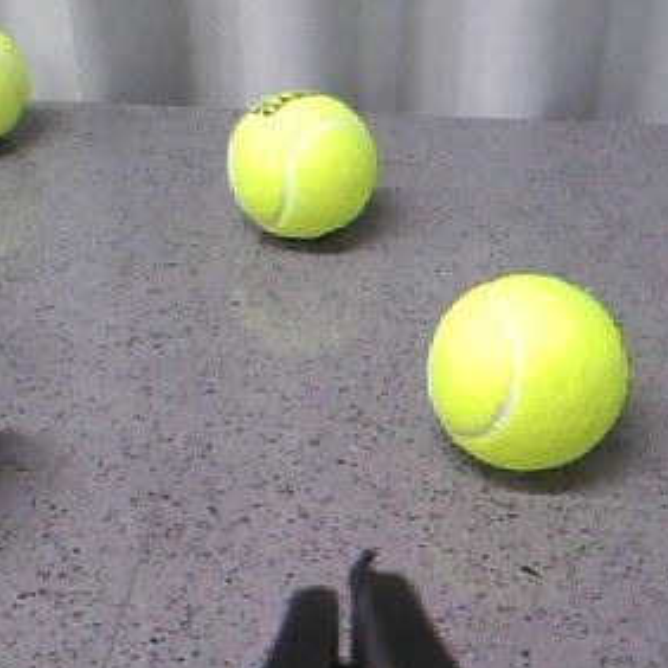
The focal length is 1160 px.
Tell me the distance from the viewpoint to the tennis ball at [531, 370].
36.8 cm

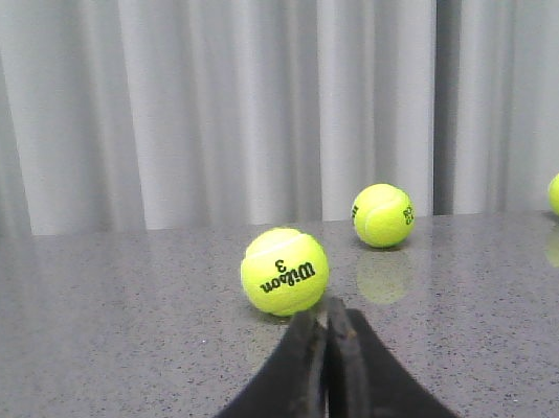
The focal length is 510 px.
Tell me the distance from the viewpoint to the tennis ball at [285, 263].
37.4 cm

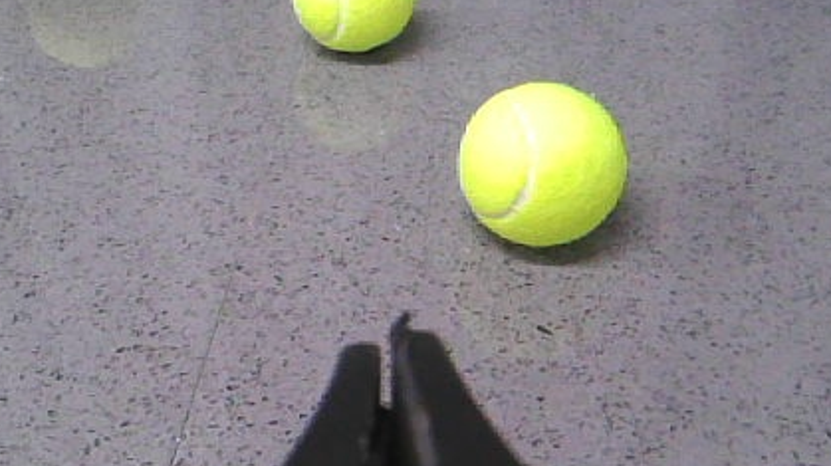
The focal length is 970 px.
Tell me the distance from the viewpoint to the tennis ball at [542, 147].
36.9 cm

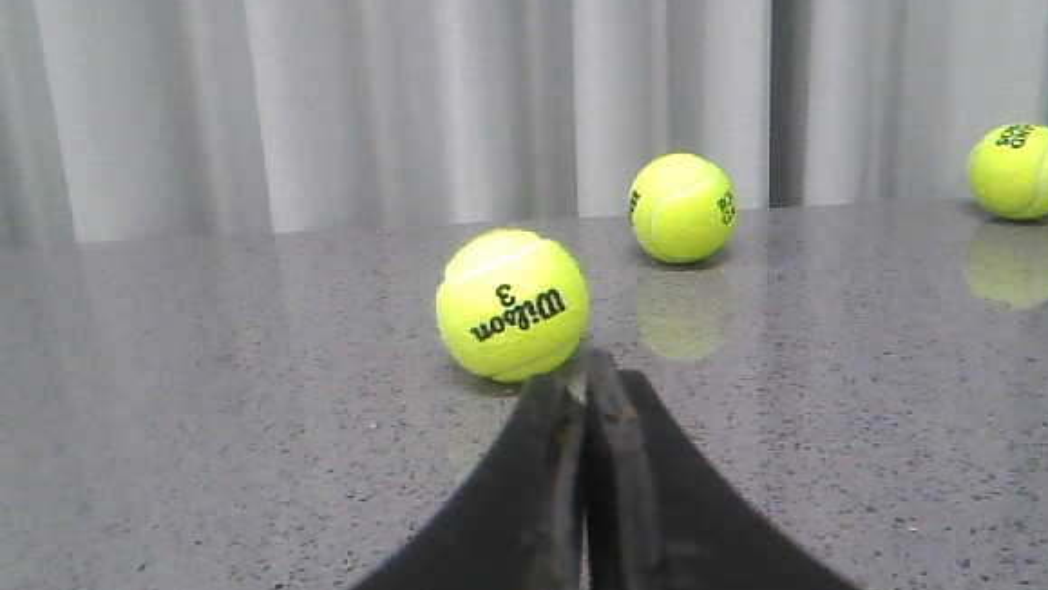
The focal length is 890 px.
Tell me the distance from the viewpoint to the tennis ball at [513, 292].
37.4 cm

